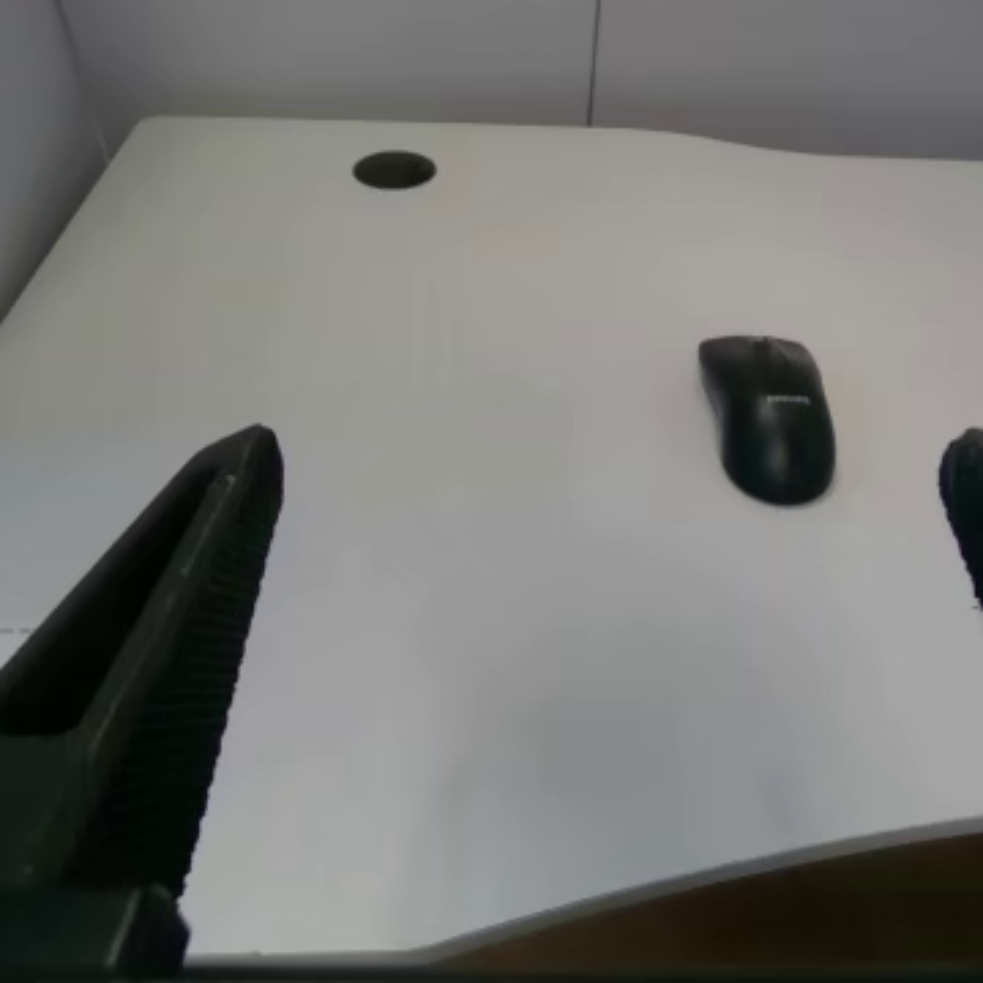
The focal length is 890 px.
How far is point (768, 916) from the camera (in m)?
0.294
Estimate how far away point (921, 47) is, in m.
0.686
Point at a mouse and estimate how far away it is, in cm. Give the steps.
Pixel: (757, 369)
Opposite edges: (720, 430), (826, 405)
Size in pixels = sqrt((826 - 720)^2 + (430 - 405)^2) = 109 px
True size: about 5.1 cm
Distance from the camera = focal length * true size / size in pixels = 890 * 5.1 / 109 = 41.6 cm
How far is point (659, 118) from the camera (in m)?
0.729
